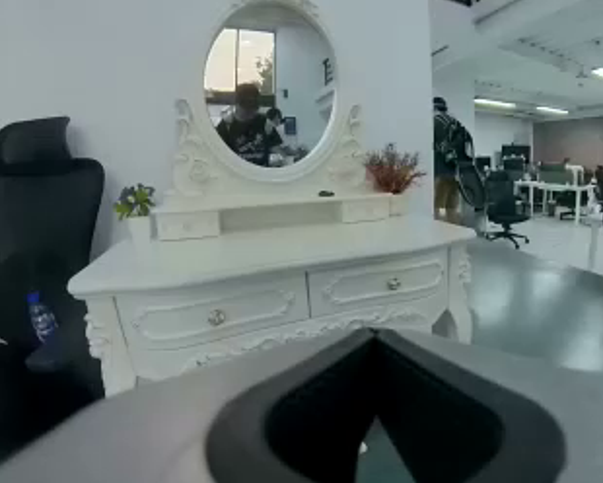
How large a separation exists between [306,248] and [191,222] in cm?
34.4

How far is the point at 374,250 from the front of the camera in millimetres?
658

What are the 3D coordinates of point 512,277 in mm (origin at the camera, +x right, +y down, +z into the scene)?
(1765, 384, 2119)

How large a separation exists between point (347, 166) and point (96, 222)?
32.69 inches

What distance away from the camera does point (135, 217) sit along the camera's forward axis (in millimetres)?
814

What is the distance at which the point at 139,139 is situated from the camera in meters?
0.838

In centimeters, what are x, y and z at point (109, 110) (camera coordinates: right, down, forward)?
(-60.6, -36.8, 79.7)

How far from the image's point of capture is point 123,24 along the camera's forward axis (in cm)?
73.2

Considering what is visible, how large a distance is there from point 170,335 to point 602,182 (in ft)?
19.179

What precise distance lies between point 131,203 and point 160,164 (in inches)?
5.99

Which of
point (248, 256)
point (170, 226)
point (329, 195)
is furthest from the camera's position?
point (329, 195)

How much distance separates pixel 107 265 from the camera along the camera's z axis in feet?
2.028

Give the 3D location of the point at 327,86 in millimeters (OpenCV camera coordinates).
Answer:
(78, -549, 948)

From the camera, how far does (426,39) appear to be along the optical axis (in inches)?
37.88

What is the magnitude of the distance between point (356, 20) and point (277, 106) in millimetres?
451

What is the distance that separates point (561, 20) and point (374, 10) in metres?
2.310

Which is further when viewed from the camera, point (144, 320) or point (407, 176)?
point (407, 176)

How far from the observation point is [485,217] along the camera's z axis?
351.7 cm

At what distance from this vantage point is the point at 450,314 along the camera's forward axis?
2.589 ft

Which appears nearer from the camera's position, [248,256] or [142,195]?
[248,256]

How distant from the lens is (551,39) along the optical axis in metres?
1.993

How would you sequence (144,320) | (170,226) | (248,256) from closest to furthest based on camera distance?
(144,320)
(248,256)
(170,226)

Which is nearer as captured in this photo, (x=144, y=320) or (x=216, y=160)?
(x=144, y=320)
